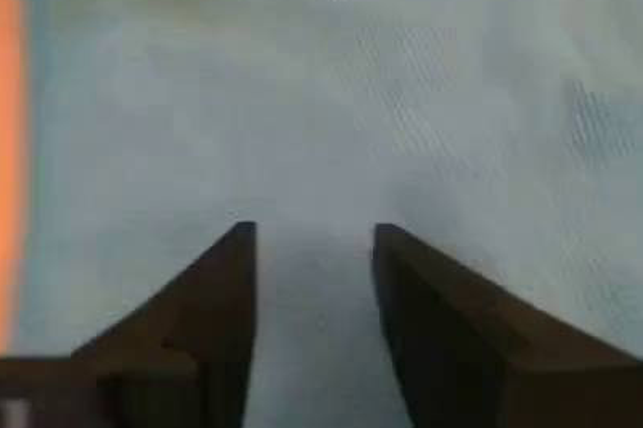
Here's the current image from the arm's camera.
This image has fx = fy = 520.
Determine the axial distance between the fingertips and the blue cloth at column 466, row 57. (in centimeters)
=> 4.9
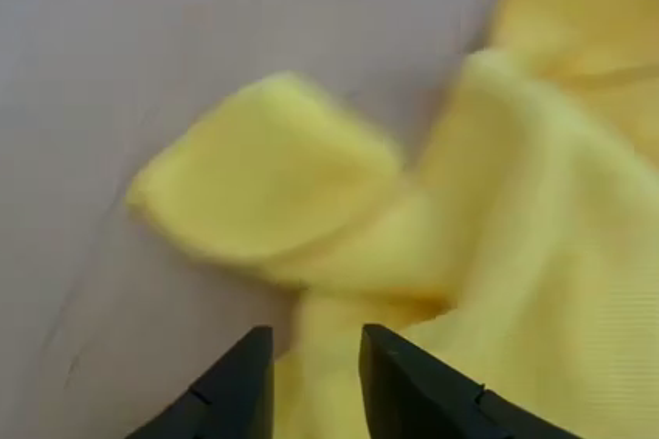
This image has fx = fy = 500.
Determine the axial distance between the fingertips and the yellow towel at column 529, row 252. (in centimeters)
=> 4.5
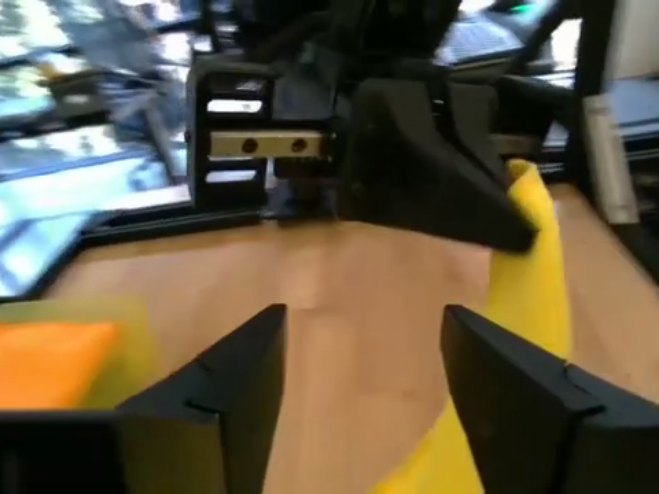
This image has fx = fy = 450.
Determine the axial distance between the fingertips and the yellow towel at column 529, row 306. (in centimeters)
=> 2.9
